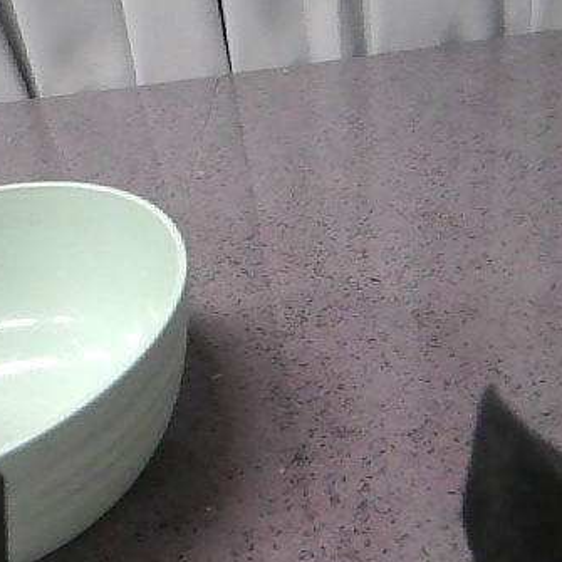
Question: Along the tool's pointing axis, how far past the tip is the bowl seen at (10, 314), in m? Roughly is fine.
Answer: 0.28

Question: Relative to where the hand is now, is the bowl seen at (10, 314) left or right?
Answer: left

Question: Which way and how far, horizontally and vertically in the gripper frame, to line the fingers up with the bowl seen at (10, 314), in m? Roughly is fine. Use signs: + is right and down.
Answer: -0.11, 0.10

